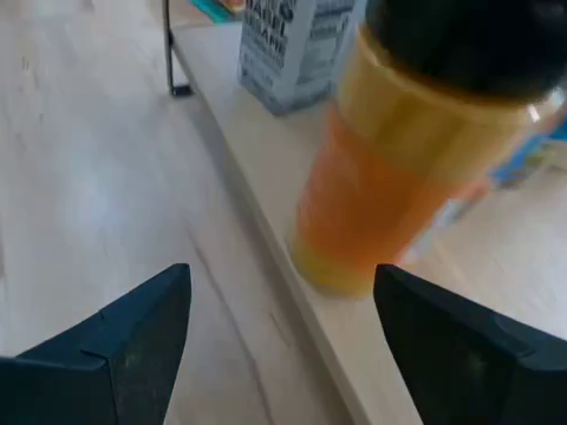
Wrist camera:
> With y measured upward from the image's bottom edge, which of the orange jar at [397, 165] or the grey printed label at [281, 46] comes first when sorting by y descending? Format: JSON
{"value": "the grey printed label"}
> Is the claim 'the orange jar at [397, 165] is nearer the camera than the grey printed label at [281, 46]' true? Format: JSON
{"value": "yes"}
> Which image direction, right or left, takes a centred tool away from the orange jar at [397, 165]? Format: JSON
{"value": "left"}
> Project the centers of the orange jar at [397, 165] and the grey printed label at [281, 46] onto the image's horizontal axis. Which end of the resulting interval, right or left, comes from the orange jar at [397, 165]? Format: JSON
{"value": "right"}
> To make the grey printed label at [281, 46] as far from the camera as the orange jar at [397, 165], which way would the grey printed label at [281, 46] need to move, toward the camera or away from the camera? Format: JSON
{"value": "toward the camera"}
